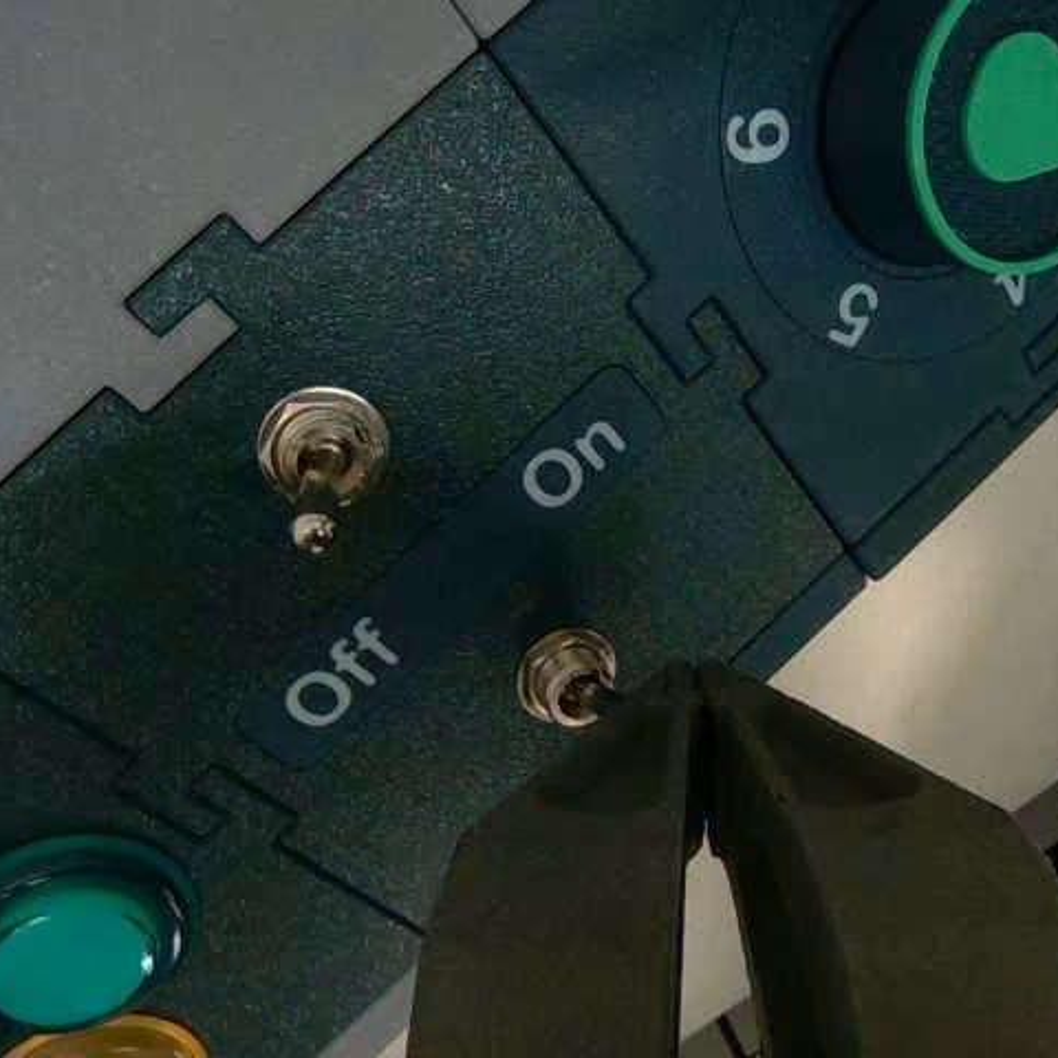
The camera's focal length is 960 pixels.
Q: Looking at the picture, what's the actual width of the bottom switch in cm? Answer in a sentence.
A: The bottom switch is roughly 1.6 centimetres across.
Q: Checking: how far is the bottom switch from my camera right now in cm? Answer in a sentence.
A: Relative to the camera, the bottom switch sits at a depth of 15.4 centimetres.
